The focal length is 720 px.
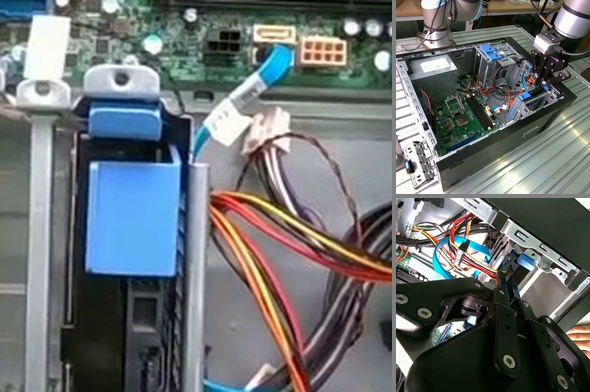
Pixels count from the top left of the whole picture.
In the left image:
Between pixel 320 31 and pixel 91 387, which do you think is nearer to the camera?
pixel 91 387

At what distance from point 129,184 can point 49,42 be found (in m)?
0.095

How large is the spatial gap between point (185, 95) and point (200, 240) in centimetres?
14.7

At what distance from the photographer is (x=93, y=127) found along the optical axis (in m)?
0.158

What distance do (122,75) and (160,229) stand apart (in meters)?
0.037

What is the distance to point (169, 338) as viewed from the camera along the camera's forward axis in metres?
0.177

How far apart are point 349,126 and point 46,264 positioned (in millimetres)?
191

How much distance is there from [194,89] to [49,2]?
0.072 meters

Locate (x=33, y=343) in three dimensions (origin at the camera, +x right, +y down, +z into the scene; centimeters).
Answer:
(-3.9, 3.5, 16.8)

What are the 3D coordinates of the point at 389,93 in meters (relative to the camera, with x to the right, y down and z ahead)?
(0.083, -0.044, 0.318)

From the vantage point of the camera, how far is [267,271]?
25.7 centimetres

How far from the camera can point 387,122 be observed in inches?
12.77

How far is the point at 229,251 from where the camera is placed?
263mm

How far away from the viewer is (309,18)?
0.307 m

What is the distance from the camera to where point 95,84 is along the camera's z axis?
16.0 cm

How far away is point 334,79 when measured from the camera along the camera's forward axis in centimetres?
31.2

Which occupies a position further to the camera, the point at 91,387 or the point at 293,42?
the point at 293,42

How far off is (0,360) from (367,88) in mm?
200

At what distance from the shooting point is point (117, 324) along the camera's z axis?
171mm

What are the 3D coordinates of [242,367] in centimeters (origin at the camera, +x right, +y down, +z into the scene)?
(2.0, 7.7, 32.9)
